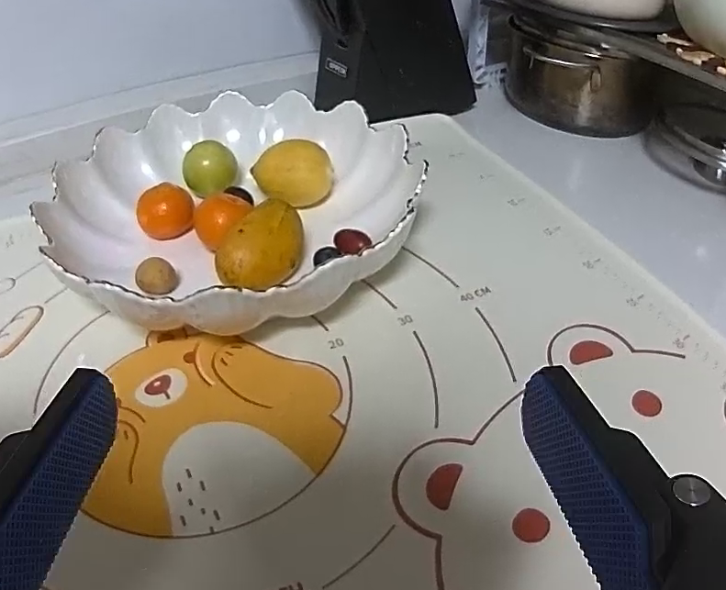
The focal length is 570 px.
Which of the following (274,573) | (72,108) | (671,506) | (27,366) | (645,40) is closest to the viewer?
(671,506)

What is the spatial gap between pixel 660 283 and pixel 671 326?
0.152 feet

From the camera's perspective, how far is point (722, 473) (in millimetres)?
271

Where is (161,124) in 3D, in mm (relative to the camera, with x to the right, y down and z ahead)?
(-183, -153, 474)

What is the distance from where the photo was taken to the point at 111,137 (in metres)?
0.443

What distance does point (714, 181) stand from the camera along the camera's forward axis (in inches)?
20.34

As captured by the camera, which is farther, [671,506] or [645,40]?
[645,40]

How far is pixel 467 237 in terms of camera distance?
446mm

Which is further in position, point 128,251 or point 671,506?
point 128,251

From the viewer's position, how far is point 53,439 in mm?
87

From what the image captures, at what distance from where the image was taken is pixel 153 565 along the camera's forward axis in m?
0.242

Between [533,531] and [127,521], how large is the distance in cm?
20.4

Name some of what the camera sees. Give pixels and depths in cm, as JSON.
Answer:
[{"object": "cartoon-bear mat", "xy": [311, 548], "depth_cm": 25.6}, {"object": "green fruit", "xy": [207, 165], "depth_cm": 44.8}, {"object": "yellow-orange mango", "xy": [261, 245], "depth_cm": 36.0}, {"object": "white scalloped bowl", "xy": [91, 172], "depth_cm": 42.4}, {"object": "lemon", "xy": [293, 172], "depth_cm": 42.6}, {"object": "knife block", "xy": [389, 25], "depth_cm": 50.8}]

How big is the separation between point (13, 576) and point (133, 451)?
0.239 m

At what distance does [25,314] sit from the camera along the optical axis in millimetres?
368

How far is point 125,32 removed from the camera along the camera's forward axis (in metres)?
0.501

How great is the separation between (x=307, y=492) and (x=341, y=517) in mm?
23

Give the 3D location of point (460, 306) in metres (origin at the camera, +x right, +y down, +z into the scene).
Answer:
(0.067, 0.009, 0.386)
